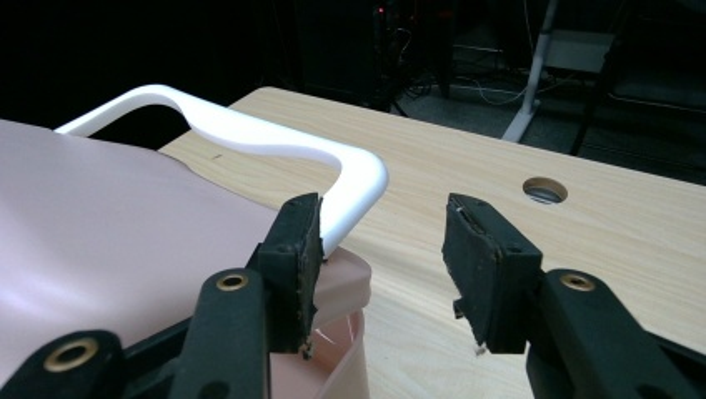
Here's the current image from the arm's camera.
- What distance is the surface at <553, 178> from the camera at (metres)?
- Approx. 0.450 m.
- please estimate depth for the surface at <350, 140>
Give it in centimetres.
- Approx. 55.3 cm.
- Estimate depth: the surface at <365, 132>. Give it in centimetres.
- Approx. 56.5 cm.
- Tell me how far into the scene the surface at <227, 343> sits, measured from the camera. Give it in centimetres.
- Approx. 5.5 cm.
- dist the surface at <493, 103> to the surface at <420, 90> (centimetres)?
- Approx. 38.9 cm.
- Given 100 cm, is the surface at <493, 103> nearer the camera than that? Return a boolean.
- False
